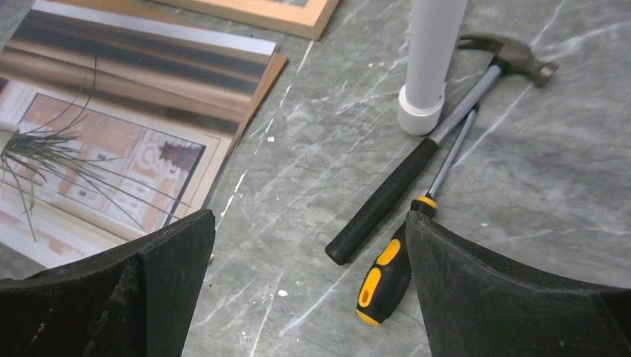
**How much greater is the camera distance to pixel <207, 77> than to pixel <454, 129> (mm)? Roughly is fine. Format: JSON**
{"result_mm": 71}

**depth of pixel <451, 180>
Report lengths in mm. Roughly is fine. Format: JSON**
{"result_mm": 269}

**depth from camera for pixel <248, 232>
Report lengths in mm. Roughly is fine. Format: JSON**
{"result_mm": 292}

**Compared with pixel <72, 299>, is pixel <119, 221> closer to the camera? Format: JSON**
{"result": false}

